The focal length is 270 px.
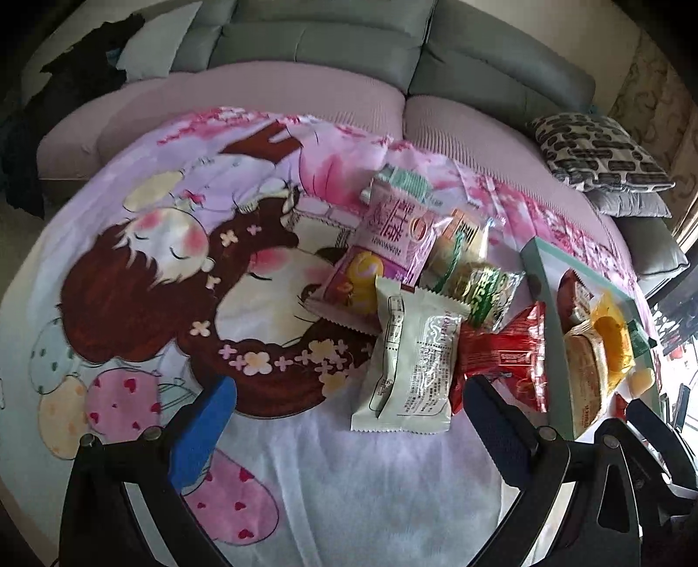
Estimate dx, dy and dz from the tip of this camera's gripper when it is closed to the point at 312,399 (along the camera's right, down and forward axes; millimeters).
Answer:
(-20, 22, 16)

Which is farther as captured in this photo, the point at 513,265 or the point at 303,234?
the point at 513,265

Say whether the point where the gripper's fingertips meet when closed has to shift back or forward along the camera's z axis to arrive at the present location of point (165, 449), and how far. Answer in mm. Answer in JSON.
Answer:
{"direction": "back", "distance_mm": 74}

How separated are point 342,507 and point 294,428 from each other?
54 millimetres

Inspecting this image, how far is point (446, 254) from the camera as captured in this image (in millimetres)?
176

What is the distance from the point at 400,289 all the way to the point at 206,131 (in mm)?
328

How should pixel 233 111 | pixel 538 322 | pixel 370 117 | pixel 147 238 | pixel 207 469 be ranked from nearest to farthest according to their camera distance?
pixel 207 469, pixel 538 322, pixel 147 238, pixel 233 111, pixel 370 117

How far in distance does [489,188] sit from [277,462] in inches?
15.98

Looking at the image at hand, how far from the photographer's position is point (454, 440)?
0.477 feet

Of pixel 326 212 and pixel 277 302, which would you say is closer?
pixel 277 302

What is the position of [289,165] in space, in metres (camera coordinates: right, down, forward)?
(-0.059, -0.137, 0.243)

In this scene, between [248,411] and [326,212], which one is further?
[326,212]

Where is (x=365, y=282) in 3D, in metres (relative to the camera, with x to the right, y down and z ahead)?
(0.011, -0.010, 0.158)

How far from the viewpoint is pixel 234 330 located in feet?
0.517

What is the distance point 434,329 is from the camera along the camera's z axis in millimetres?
145

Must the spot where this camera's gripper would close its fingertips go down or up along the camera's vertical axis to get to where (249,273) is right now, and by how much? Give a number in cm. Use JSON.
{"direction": "up", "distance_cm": 5.4}

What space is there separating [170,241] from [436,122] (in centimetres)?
55.8

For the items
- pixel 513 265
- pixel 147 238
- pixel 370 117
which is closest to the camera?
pixel 147 238

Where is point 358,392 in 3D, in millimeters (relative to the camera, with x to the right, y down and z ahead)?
(7, 55, 153)

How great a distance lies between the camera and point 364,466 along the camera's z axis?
0.130 metres

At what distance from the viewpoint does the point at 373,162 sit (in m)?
0.283

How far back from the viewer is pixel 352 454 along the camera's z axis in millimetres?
133

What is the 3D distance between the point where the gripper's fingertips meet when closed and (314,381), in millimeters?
32

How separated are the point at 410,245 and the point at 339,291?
0.052m

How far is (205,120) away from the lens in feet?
0.945

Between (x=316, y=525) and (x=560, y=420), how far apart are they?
188 millimetres

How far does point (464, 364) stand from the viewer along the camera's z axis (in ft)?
0.469
